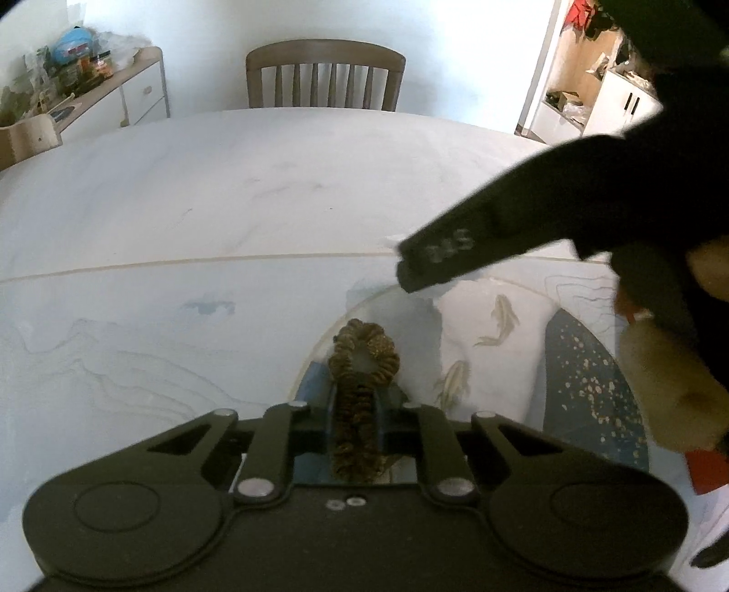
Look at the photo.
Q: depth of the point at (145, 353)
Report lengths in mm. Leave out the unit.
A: 148
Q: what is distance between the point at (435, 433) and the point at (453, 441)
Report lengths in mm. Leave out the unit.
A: 6
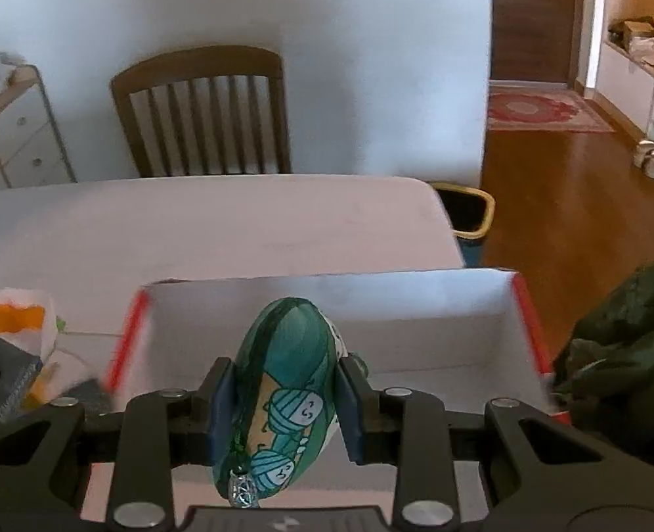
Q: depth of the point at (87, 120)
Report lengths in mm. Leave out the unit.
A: 1130
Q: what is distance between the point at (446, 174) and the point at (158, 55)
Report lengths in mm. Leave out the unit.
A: 823
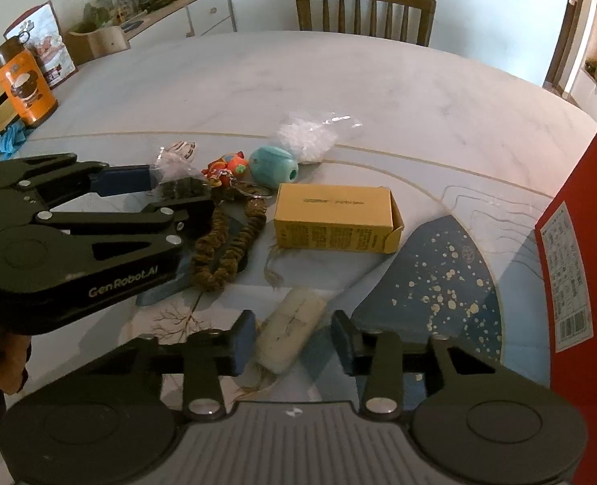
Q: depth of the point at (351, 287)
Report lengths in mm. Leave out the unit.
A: 175
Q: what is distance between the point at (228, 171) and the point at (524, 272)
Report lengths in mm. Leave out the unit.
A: 225
